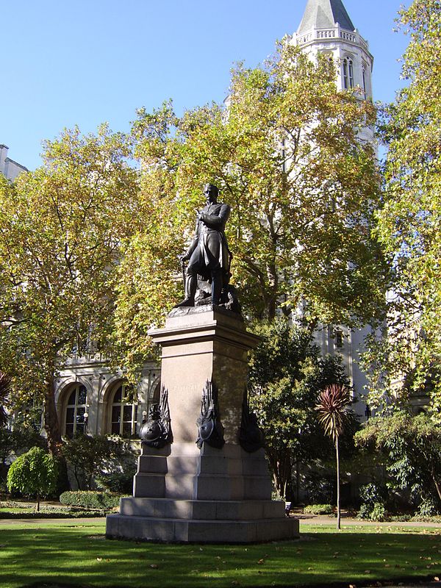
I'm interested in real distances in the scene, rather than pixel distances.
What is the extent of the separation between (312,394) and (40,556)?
1978 cm

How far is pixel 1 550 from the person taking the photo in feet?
31.0

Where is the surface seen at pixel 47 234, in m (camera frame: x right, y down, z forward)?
(-8.02, -2.74, 29.81)

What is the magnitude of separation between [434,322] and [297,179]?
39.4 feet

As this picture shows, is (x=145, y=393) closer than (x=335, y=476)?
No

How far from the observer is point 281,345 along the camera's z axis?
28.5m

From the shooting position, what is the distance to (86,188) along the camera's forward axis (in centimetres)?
3114

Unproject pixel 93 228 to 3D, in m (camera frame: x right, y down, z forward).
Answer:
(-6.29, -3.26, 31.92)

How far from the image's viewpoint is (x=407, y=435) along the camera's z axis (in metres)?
25.7

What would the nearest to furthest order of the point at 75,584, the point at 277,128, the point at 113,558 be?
the point at 75,584 → the point at 113,558 → the point at 277,128

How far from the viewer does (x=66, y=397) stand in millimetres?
43781

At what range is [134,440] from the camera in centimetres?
3681

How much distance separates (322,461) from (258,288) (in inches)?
333

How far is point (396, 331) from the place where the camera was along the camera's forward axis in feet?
81.3

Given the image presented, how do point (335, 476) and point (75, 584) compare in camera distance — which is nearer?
point (75, 584)

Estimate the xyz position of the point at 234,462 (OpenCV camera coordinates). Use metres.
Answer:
(0.23, 2.87, 10.95)

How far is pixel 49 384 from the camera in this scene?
30.7 m

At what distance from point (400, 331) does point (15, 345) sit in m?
16.3

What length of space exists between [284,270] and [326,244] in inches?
85.2

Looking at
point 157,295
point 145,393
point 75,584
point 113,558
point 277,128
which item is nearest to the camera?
point 75,584

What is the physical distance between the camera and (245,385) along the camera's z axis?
1184 cm

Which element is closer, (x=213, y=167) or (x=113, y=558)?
(x=113, y=558)

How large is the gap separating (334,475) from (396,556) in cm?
2220
